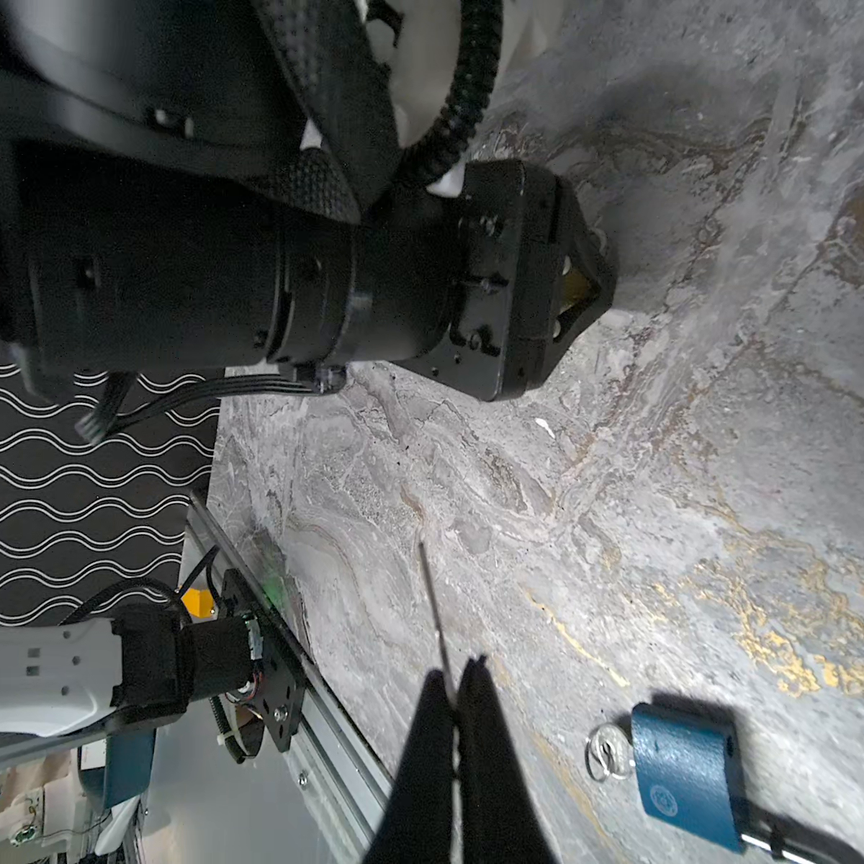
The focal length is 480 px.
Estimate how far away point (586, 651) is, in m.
0.22
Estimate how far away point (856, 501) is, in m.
0.15
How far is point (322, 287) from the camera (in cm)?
12.2
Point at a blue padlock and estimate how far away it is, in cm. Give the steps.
Location: (690, 772)
Endpoints: (639, 786), (741, 769)
Apparent size = √((741 - 639)² + (786 - 769)²) = 103 px
Real size ≈ 3.7 cm
Distance = focal length · real size / apparent size = 480 · 3.7 / 103 = 17.2 cm
